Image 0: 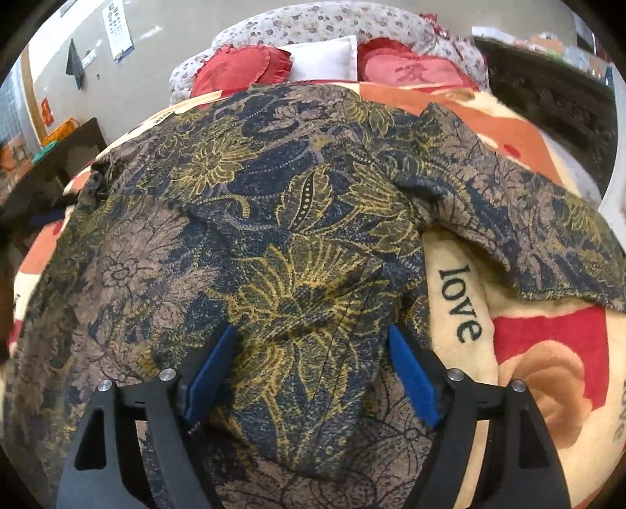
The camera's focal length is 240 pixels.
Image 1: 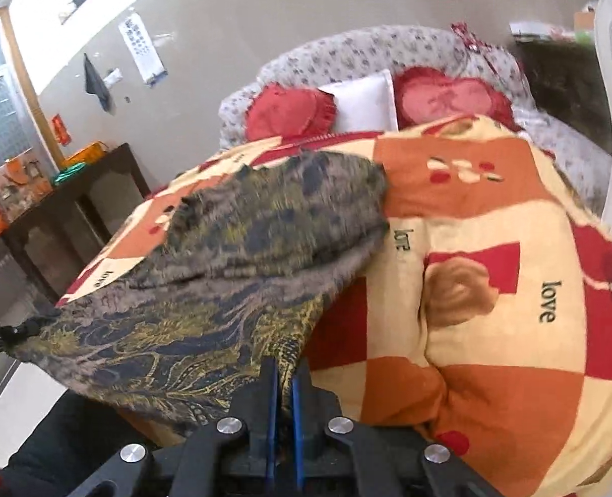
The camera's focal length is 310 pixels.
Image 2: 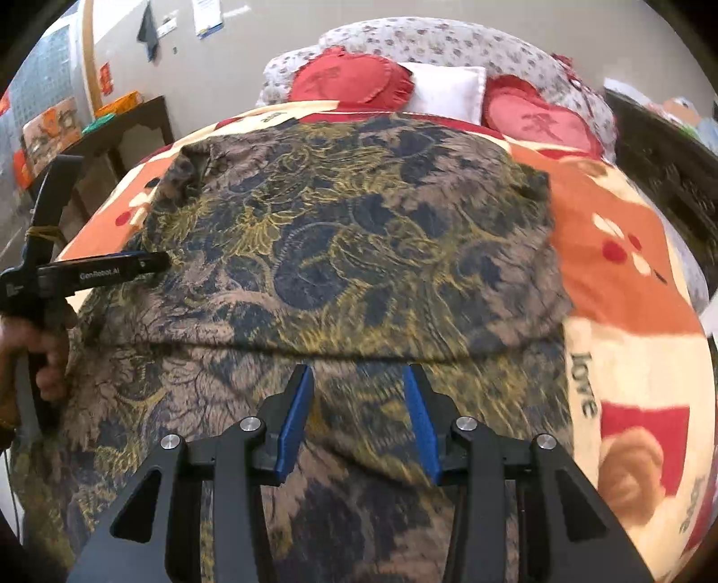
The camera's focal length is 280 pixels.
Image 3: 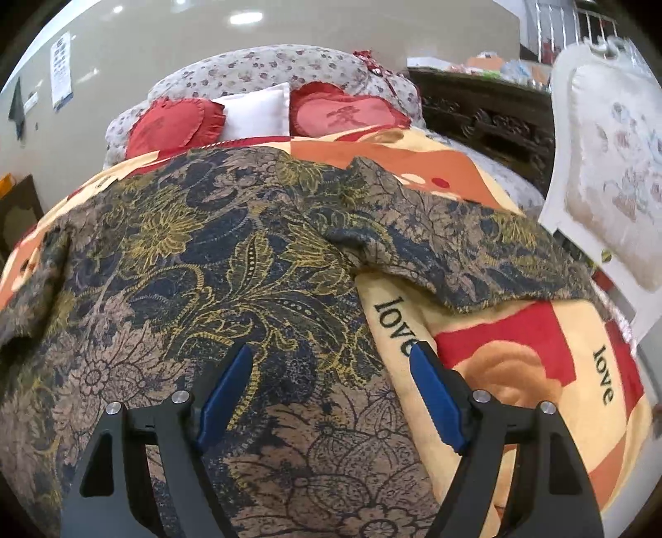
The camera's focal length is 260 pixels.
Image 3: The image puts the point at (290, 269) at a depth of one hundred eighty millimetres.
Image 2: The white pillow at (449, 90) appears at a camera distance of five hundred sixty-nine millimetres.
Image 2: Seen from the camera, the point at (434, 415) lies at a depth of eighty-four millimetres.
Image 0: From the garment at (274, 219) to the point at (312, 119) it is one hundred thirteen millimetres.
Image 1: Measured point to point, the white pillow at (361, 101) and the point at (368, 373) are nine hundred eighty-three millimetres apart.
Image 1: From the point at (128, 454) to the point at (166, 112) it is two thousand sixty millimetres.
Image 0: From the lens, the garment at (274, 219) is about one hundred forty-six millimetres away.
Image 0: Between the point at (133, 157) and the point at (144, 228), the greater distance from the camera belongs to the point at (133, 157).
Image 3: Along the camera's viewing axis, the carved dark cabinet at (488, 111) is six hundred eighty-six millimetres out.
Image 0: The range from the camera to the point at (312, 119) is one hundred eighty-eight millimetres.
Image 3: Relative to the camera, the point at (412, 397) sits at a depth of one hundred thirty-four millimetres.
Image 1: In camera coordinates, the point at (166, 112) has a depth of one thousand six hundred ninety-four millimetres.
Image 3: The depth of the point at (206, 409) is sixty-six millimetres.
